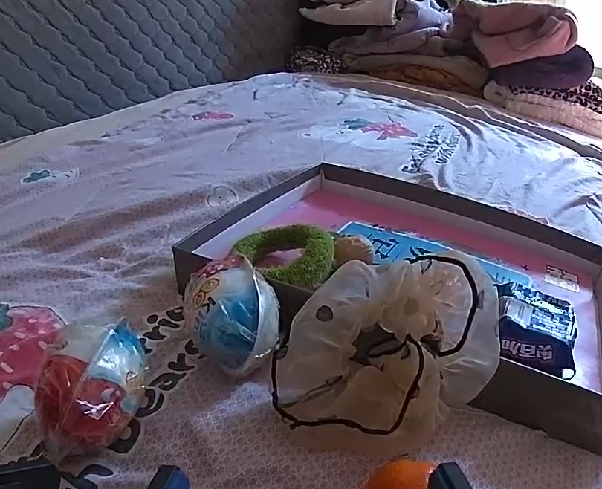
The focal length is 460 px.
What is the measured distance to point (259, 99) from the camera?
84.1 cm

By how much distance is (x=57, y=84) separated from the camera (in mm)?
749

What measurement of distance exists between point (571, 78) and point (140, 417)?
51.61 inches

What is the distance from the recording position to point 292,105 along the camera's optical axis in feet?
2.61

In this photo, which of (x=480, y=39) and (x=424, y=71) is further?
(x=424, y=71)

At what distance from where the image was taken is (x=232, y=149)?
1.915ft

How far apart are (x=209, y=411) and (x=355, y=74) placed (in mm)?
1326

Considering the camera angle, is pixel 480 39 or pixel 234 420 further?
pixel 480 39

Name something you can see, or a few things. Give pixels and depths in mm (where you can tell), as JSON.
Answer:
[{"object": "green ring", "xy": [290, 253]}, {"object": "box", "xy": [562, 415], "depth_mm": 202}, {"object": "dark packet", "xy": [536, 328], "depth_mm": 244}]

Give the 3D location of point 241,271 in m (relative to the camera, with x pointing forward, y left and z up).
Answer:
(0.237, 0.031, -0.014)

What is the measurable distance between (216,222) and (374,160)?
0.29 m

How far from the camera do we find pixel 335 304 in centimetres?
20.1

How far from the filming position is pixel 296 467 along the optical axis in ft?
0.59

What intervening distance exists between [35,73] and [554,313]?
868 millimetres

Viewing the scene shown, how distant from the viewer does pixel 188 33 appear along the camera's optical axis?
1.03m

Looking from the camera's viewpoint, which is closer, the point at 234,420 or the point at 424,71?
the point at 234,420

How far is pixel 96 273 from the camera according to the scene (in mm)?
328

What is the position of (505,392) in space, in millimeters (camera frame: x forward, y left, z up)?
(216, -109, -74)
